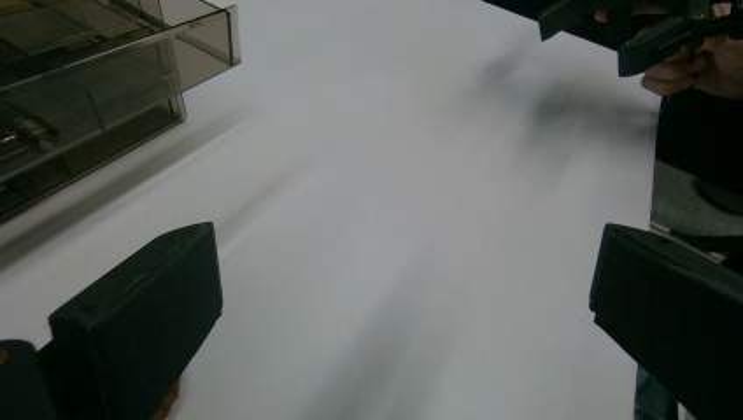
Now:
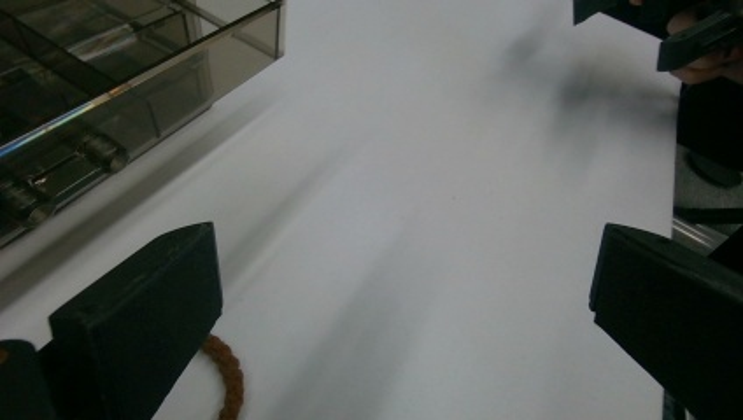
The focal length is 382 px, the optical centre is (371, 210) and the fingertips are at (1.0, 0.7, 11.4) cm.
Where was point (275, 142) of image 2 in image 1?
[242, 154]
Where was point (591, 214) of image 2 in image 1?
[567, 224]
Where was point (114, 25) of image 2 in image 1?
[75, 33]
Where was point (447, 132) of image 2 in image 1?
[416, 144]
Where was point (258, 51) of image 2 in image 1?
[214, 58]
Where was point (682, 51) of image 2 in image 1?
[640, 56]
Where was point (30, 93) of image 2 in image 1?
out of view
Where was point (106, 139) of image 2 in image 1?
[38, 121]
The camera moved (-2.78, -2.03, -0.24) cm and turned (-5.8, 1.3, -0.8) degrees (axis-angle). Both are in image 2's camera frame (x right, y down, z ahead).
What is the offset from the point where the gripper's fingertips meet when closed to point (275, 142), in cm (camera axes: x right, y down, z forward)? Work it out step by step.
Match in image 1: (242, 154)
Lens distortion: small
With the camera's turn undone = (242, 154) rotated by (5.8, -1.3, 0.8) degrees = (231, 111)
Disparity in x = 231 − 275 = -44 px
Pixels from centre = 231 − 371 = -140 px
Depth = (focal length × move right − pixels from centre × move ahead) ÷ disparity = (382 × (-2.78) − (-140) × (-0.24)) ÷ (-44) = (-1061.96 − 33.6) ÷ (-44) = -1095.56 ÷ (-44) = 24.9 cm
Right of the camera = (x − centre x) × depth ÷ focal length = (275 − 371) × 24.9 ÷ 382 = -6.3 cm
Down from the camera = (y − centre y) × depth ÷ focal length = (142 − 210) × 24.9 ÷ 382 = -4.4 cm
Offset = (right, down, depth) − fingertips = (-6.3, -4.4, 24.9) − (1.0, 0.7, 11.4) = (-7.3, -5.1, 13.5) cm
Between the fingers? no
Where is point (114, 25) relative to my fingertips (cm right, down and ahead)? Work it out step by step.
Match in image 1: (75, 33)
Lens distortion: small
With the camera's turn undone = (75, 33) rotated by (5.8, -1.3, 0.8) degrees = (47, -25)
Disparity in x = 47 − 114 = -67 px
Pixels from centre = 47 − 371 = -324 px
Depth = (focal length × move right − pixels from centre × move ahead) ÷ disparity = (382 × (-2.78) − (-324) × (-0.24)) ÷ (-67) = (-1061.96 − 77.76) ÷ (-67) = -1139.72 ÷ (-67) = 17.0 cm
Right of the camera ≈ -11.6 cm
Down from the camera ≈ -8.4 cm
Offset = (right, down, depth) − fingertips = (-11.6, -8.4, 17.0) − (1.0, 0.7, 11.4) = (-12.6, -9.1, 5.6) cm
Between the fingers? no
